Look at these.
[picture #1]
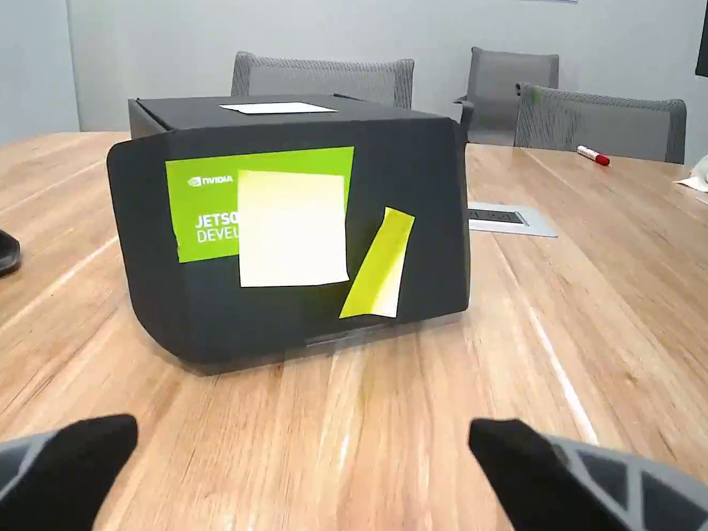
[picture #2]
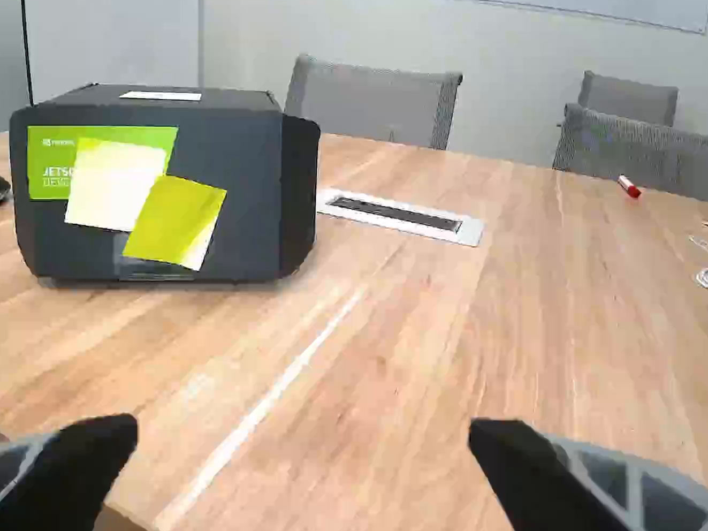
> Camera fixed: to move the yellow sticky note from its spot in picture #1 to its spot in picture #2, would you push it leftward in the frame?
yes
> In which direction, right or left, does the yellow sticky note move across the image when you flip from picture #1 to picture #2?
left
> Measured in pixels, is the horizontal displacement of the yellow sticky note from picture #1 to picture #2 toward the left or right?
left
